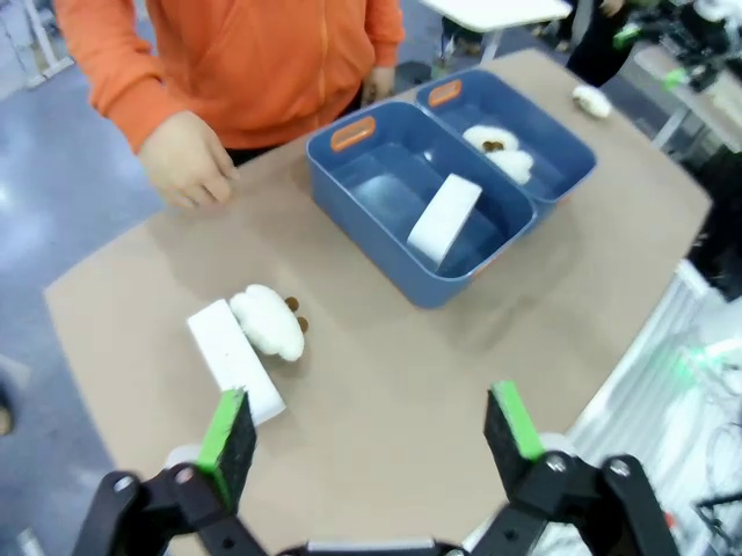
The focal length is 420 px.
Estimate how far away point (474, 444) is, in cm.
46.3
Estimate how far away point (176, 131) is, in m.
0.391
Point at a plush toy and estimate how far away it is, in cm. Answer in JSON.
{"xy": [267, 319], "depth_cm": 45.6}
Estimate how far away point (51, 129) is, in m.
1.772
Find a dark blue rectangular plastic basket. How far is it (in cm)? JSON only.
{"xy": [379, 162], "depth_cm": 64.1}
